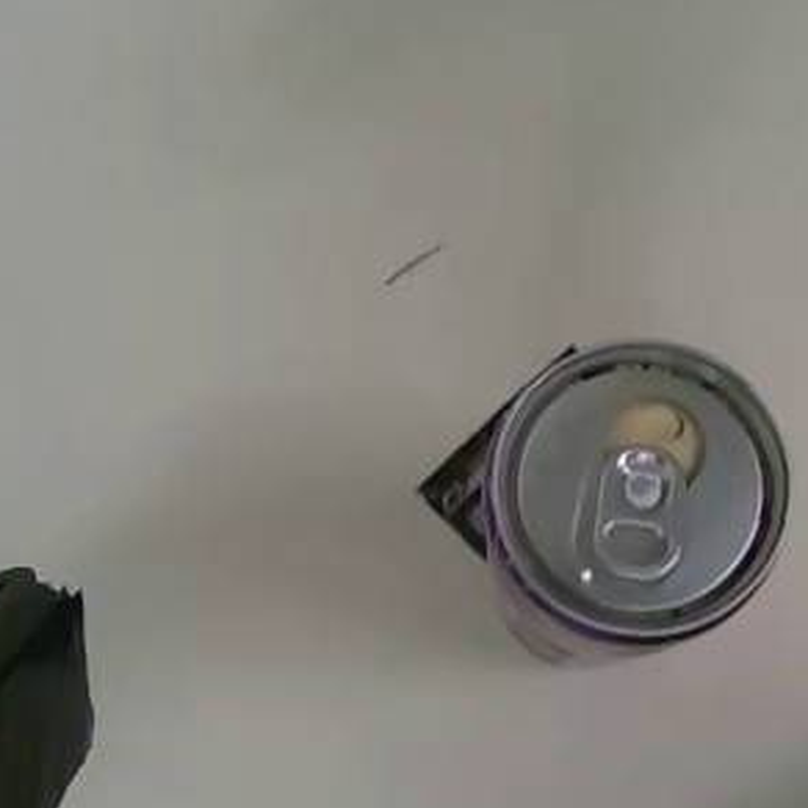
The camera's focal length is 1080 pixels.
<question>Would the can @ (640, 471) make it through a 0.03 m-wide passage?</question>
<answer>No</answer>
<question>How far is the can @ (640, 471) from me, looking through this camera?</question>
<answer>0.196 m</answer>
